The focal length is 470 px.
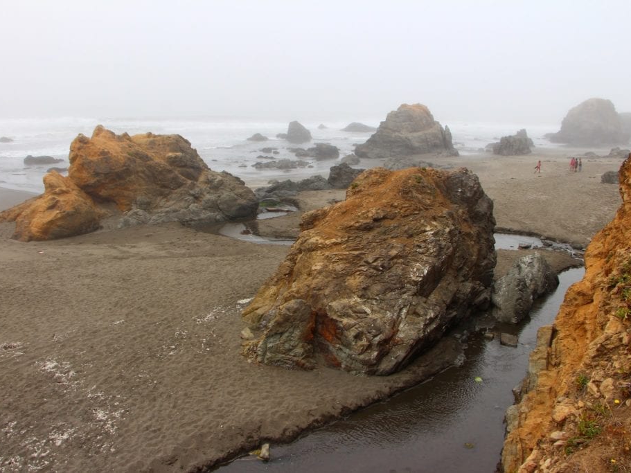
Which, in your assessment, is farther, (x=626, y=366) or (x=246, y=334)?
(x=246, y=334)

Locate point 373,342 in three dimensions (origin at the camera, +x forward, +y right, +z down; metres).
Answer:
(12.50, 1.53, 2.80)

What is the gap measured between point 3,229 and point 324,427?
22692 millimetres

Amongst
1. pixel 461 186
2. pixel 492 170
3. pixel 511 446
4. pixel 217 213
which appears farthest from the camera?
pixel 492 170

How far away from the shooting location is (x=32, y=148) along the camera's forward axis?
70.8m

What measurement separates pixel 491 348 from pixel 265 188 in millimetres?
24726

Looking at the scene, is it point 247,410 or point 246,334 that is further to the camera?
point 246,334

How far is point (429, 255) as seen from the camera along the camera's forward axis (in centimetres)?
1382

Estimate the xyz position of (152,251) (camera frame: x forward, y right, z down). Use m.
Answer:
(22.33, -7.81, 0.73)

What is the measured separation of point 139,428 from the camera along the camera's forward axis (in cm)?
1059

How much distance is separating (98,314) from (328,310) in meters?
7.72

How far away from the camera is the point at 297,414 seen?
36.9 ft

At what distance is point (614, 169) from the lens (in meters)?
40.2

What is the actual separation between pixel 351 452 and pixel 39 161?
57987mm

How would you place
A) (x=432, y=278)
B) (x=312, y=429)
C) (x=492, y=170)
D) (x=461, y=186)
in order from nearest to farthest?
1. (x=312, y=429)
2. (x=432, y=278)
3. (x=461, y=186)
4. (x=492, y=170)

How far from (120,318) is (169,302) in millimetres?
1785

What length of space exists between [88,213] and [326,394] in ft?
63.9

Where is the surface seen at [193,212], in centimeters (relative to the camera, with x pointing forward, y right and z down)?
(2835, -737, -146)

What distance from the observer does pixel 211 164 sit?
58.5 metres

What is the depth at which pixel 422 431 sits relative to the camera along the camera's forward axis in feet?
36.2

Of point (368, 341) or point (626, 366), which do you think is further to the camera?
point (368, 341)

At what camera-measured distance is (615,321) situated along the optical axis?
25.7 feet

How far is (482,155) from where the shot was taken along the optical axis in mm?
62499
